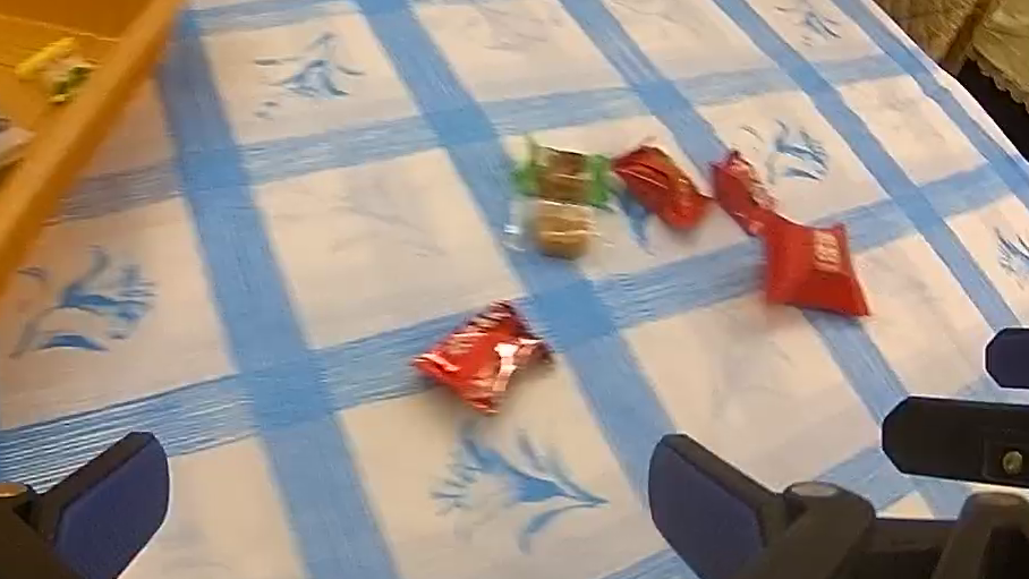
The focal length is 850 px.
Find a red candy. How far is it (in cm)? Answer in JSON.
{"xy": [658, 186], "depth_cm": 36.6}
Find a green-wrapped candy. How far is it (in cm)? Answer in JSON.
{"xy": [563, 179], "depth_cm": 36.1}
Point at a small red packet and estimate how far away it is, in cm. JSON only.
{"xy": [484, 355], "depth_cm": 29.6}
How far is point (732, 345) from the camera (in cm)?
33.0
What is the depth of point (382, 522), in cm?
26.3
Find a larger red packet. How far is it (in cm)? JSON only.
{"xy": [811, 260], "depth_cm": 33.2}
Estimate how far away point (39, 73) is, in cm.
37.2
